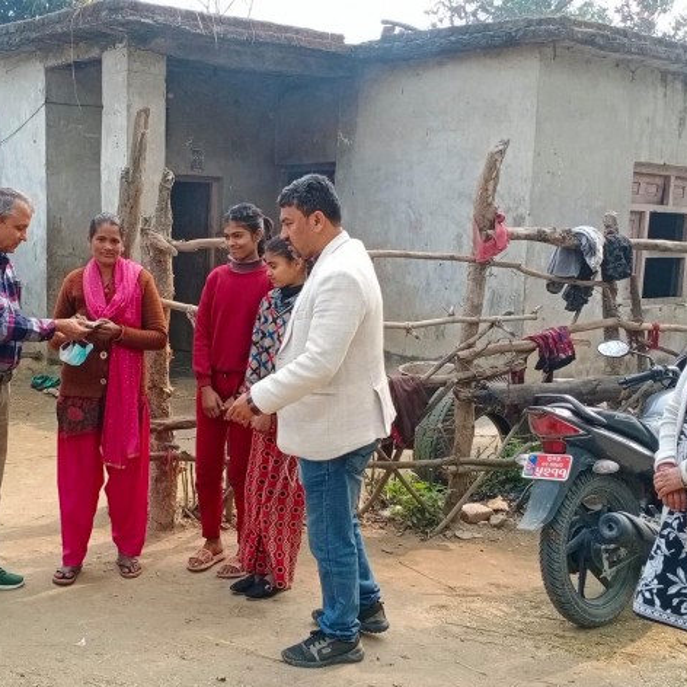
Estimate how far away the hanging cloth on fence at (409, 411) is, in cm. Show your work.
Endpoints: (406, 374), (410, 448)
True size ≈ 40.1 cm
Size in pixels = √((410 − 406)² + (448 − 374)²) = 74 px
Focal length ≈ 970 px
Distance = focal length × true size ÷ size in pixels = 970 × 40.1 ÷ 74 = 525.6 cm
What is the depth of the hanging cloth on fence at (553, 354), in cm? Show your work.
Endpoints: (536, 333), (551, 382)
True size ≈ 27.9 cm
Size in pixels = √((551 − 536)² + (382 − 333)²) = 51 px
Distance = focal length × true size ÷ size in pixels = 970 × 27.9 ÷ 51 = 530.6 cm
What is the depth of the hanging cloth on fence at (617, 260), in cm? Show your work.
Endpoints: (618, 232), (616, 281)
True size ≈ 28.7 cm
Size in pixels = √((618 − 616)² + (281 − 232)²) = 49 px
Distance = focal length × true size ÷ size in pixels = 970 × 28.7 ÷ 49 = 568.1 cm
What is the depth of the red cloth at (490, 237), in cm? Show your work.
Endpoints: (494, 214), (494, 259)
True size ≈ 23.1 cm
Size in pixels = 259 − 214 = 45 px
Distance = focal length × true size ÷ size in pixels = 970 × 23.1 ÷ 45 = 497.9 cm
